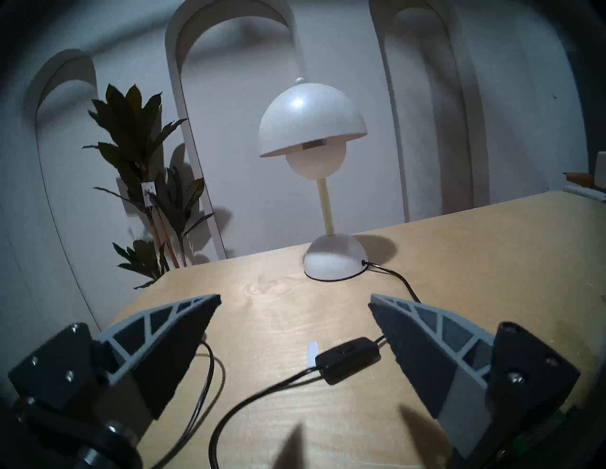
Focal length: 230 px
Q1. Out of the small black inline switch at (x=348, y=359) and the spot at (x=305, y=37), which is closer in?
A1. The small black inline switch at (x=348, y=359)

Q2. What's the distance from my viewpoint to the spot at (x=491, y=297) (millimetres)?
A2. Approximately 250 millimetres

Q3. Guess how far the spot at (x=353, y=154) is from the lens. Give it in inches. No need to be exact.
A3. Approximately 58 inches

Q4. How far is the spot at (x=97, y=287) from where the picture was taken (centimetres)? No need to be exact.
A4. Approximately 162 centimetres

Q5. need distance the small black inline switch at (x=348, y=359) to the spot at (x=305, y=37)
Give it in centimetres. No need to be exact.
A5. Approximately 168 centimetres

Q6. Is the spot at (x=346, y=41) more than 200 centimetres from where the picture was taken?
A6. No

